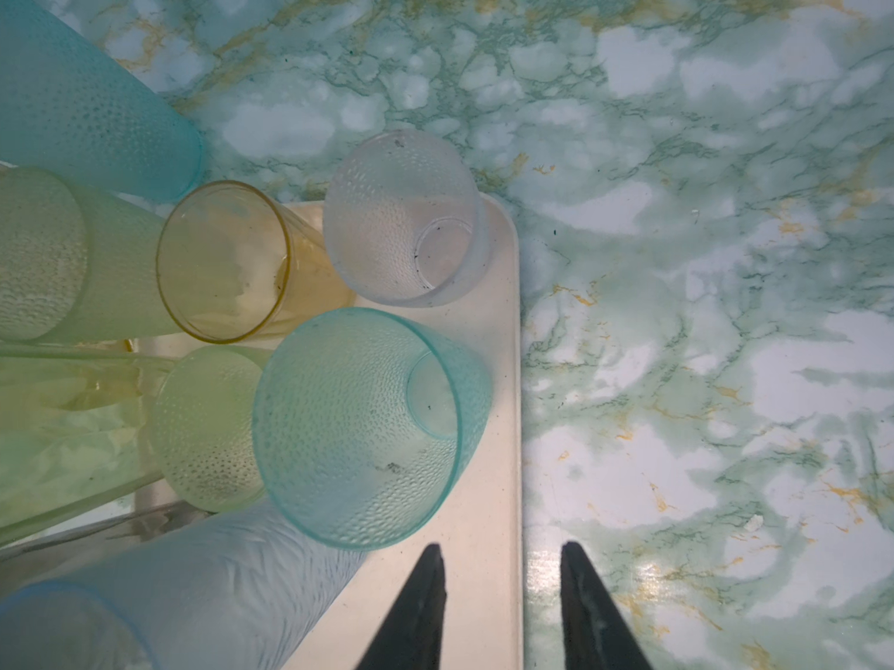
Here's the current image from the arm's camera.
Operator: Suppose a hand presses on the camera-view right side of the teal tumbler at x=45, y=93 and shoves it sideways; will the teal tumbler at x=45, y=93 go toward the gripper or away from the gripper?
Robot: away from the gripper
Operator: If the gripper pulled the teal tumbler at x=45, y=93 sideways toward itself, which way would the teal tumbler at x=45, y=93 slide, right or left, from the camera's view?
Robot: right
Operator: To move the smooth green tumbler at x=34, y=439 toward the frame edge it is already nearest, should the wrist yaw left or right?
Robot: right
